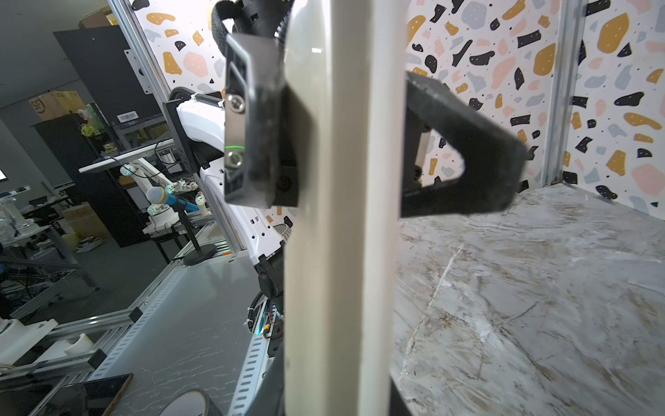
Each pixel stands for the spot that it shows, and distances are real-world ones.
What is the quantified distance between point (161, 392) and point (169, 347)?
102 mm

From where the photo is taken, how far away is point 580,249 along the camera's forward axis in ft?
1.491

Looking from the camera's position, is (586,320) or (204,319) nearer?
(586,320)

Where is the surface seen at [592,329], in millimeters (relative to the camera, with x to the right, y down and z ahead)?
(382, 166, 336)

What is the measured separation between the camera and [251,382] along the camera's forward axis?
40.0cm

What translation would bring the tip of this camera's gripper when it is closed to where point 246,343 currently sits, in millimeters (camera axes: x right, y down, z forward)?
(-162, 210, 379)

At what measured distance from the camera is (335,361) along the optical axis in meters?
0.049

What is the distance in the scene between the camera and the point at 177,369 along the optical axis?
46.4 centimetres

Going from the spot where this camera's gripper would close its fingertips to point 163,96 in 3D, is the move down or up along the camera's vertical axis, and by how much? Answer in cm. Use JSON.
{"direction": "up", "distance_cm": 32.7}

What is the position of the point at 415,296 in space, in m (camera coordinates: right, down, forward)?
(0.175, 0.169, 0.461)

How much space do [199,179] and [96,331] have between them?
59.8cm

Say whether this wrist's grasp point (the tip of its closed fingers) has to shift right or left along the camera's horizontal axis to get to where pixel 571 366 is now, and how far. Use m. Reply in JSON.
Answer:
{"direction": "right", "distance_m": 0.322}

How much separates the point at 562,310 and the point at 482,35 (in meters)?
0.600

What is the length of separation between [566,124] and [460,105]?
846mm

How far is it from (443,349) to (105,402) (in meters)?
0.610

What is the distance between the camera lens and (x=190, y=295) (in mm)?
663

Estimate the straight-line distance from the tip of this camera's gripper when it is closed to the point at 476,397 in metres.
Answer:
0.342

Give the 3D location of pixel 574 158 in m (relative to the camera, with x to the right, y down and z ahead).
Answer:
(0.674, -0.119, 0.636)

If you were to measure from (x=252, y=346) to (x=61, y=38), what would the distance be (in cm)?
89.7

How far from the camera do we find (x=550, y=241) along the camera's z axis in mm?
492

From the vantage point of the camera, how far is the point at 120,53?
0.668m

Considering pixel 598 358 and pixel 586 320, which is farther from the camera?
pixel 586 320

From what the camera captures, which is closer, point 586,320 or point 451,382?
point 451,382

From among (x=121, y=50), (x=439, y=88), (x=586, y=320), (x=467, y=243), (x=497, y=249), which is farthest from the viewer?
(x=121, y=50)

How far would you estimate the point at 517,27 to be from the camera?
1.898 feet

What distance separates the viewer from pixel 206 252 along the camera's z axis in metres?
0.838

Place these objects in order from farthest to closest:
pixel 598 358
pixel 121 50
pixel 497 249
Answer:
pixel 121 50
pixel 497 249
pixel 598 358
